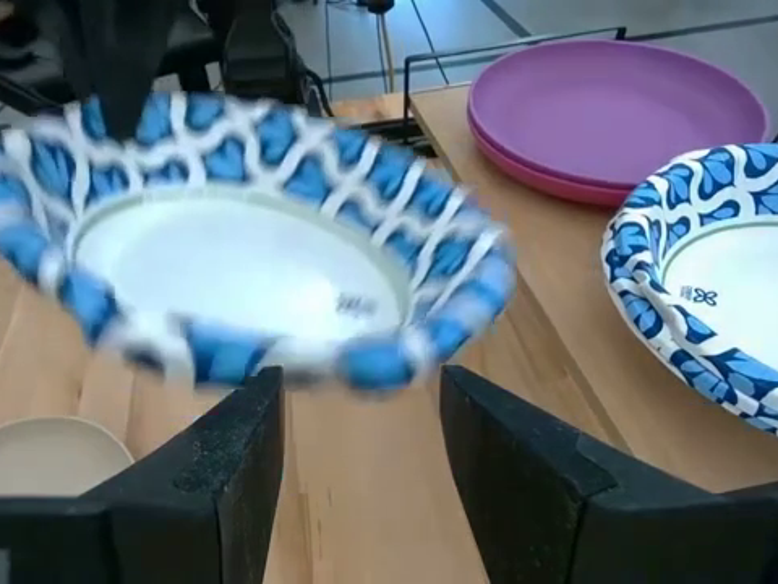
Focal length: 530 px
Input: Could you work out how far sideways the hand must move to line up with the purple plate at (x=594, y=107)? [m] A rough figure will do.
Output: 0.20 m to the right.
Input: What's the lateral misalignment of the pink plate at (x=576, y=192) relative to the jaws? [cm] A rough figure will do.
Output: 15 cm to the right.
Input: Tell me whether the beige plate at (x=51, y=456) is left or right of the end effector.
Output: Left.
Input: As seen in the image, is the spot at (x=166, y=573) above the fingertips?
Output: No.
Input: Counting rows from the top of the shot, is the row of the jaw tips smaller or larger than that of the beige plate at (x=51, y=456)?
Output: Smaller.
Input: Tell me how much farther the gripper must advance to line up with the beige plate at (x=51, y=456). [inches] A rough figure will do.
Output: Roughly 10 in.
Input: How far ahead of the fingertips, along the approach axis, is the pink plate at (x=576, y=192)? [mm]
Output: Roughly 245 mm.
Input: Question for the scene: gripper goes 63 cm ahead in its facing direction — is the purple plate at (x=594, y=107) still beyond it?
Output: No.
